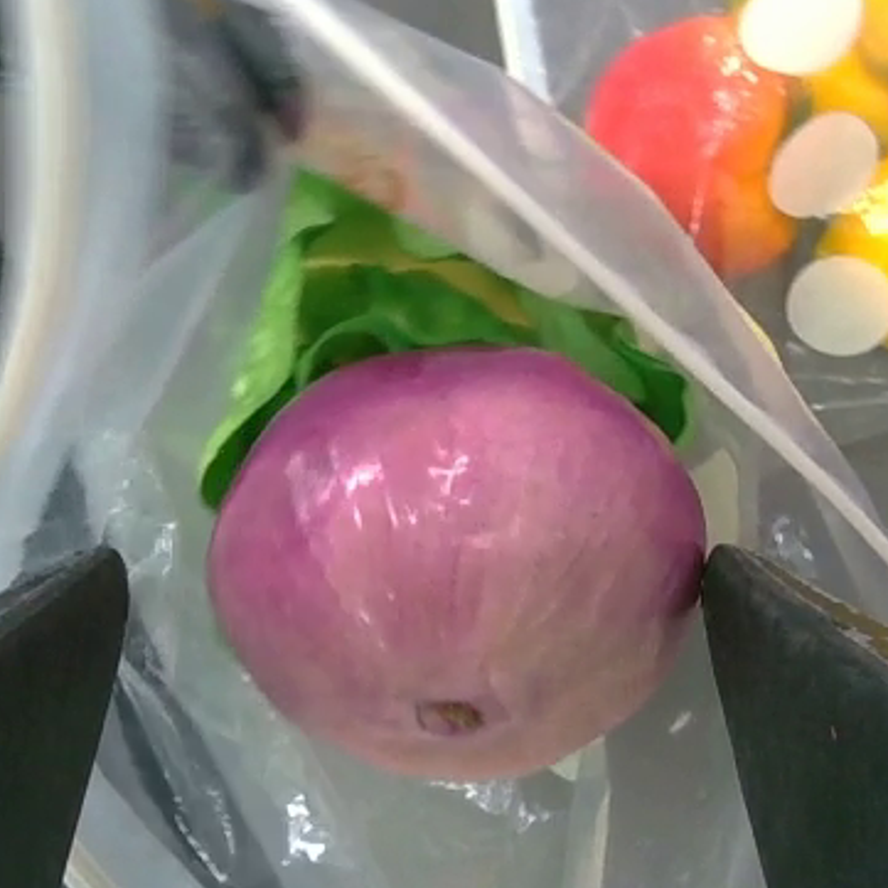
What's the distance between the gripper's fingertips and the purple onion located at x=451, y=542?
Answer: 2.6 cm in a straight line.
